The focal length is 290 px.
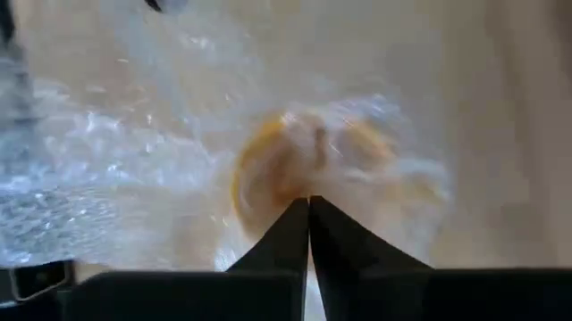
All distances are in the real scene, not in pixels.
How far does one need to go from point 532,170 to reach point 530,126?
3.6 cm

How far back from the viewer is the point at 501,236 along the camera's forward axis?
233 mm

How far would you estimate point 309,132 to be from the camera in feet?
0.751

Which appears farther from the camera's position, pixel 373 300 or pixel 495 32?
pixel 495 32

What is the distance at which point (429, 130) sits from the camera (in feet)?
0.779

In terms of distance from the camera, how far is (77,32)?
0.869 feet

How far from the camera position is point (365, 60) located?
0.241 m

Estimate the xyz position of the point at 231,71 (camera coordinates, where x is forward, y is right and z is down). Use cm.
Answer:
(25.2, -4.7, -7.8)

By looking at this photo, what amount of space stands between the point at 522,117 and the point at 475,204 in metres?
0.079

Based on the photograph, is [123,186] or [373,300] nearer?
[373,300]

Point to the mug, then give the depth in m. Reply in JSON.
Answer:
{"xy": [295, 169], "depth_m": 0.227}

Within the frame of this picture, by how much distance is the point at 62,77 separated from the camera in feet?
0.877

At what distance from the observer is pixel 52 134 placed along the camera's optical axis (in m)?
0.269

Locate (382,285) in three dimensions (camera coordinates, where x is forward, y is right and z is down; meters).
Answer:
(0.049, 0.017, 0.021)

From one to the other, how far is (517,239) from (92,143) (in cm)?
37.6

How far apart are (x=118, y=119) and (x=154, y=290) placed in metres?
0.272

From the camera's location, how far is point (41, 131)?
0.886ft
